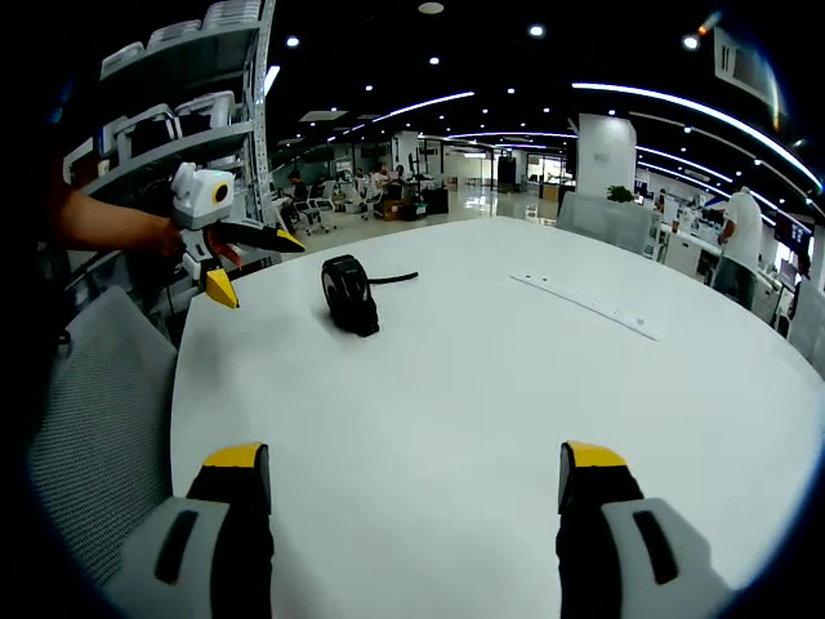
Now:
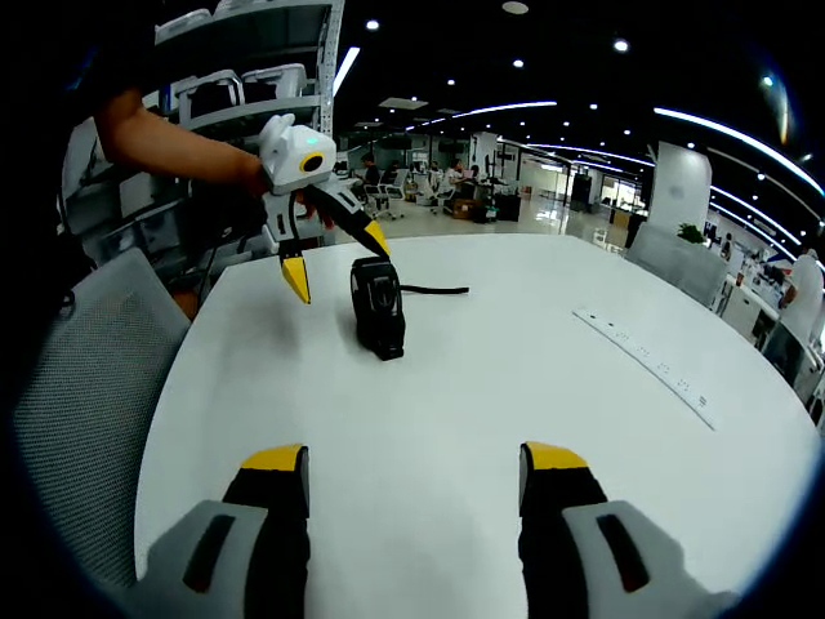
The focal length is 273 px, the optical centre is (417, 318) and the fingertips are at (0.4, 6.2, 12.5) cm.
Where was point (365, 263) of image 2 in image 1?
[335, 262]
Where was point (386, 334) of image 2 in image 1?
[362, 317]
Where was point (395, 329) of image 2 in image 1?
[368, 310]
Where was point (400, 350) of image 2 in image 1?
[376, 326]
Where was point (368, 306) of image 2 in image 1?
[343, 295]
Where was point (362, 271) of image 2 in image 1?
[334, 268]
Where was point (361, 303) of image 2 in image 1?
[336, 295]
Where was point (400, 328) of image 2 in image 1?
[372, 308]
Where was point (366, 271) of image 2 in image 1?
[338, 267]
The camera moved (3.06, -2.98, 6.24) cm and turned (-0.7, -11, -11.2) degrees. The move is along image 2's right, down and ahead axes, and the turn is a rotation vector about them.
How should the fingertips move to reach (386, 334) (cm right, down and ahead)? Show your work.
Match in image 1: (362, 317)
Lens distortion: small
With the camera's turn undone = (362, 317) rotated by (0.7, 11, 11.2) degrees = (416, 308)
Shift in x = 416 - 386 = 30 px
Pixels from centre = 416 - 417 = -1 px
Depth = (focal length × move right - pixels from centre × move ahead) / shift = (273 × 3.06 - (-1) × 6.24) / 30 = (835.38 - (-6.24)) / 30 = 841.62 / 30 = 28.1 cm
Right of the camera = (x - centre x) × depth / focal length = (386 - 417) × 28.1 / 273 = -3.2 cm
Down from the camera = (y - centre y) × depth / focal length = (334 - 318) × 28.1 / 273 = 1.6 cm
Offset = (right, down, depth) - fingertips = (-3.2, 1.6, 28.1) - (0.4, 6.2, 12.5) = (-3.6, -4.6, 15.6) cm
Would closing now pinch that exact spot? no
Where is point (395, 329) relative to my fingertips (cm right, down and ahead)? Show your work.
Match in image 1: (368, 310)
Lens distortion: small
With the camera's turn undone = (368, 310) rotated by (0.7, 11, 11.2) degrees = (423, 303)
Shift in x = 423 - 395 = 28 px
Pixels from centre = 423 - 417 = 6 px
Depth = (focal length × move right - pixels from centre × move ahead) / shift = (273 × 3.06 - 6 × 6.24) / 28 = (835.38 - 37.44) / 28 = 797.94 / 28 = 28.5 cm
Right of the camera = (x - centre x) × depth / focal length = (395 - 417) × 28.5 / 273 = -2.3 cm
Down from the camera = (y - centre y) × depth / focal length = (329 - 318) × 28.5 / 273 = 1.1 cm
Offset = (right, down, depth) - fingertips = (-2.3, 1.1, 28.5) - (0.4, 6.2, 12.5) = (-2.7, -5.1, 16.0) cm
Would closing now pinch that exact spot? no
